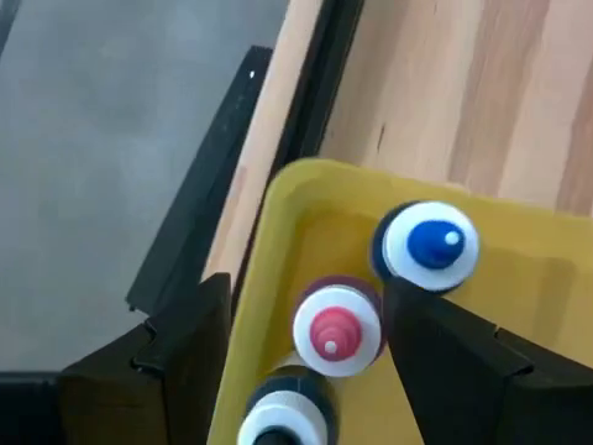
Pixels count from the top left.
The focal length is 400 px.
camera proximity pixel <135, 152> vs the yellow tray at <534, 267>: the yellow tray at <534, 267>
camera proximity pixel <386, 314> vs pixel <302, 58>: pixel <386, 314>
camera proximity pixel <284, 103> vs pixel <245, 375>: pixel <245, 375>
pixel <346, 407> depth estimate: 211 mm
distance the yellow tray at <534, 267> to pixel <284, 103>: 160 mm
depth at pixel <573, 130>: 212 mm
